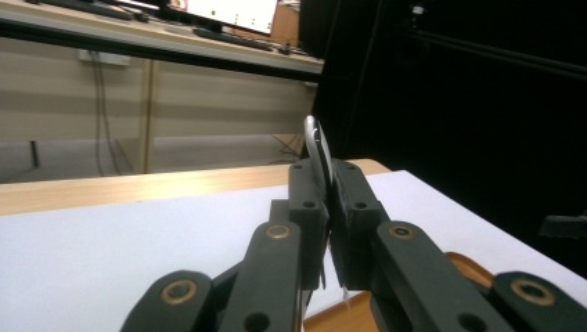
am i right that the spot at pixel (362,303) is further from camera than the spot at pixel (101,150)
Reply YES or NO.
Answer: NO.
Identify the one closer to the camera: the spot at pixel (147,217) or the spot at pixel (219,53).
Answer: The spot at pixel (147,217).
How much farther into the scene does the spot at pixel (384,132) lie than the spot at pixel (537,198)?
Answer: 48.2 centimeters.
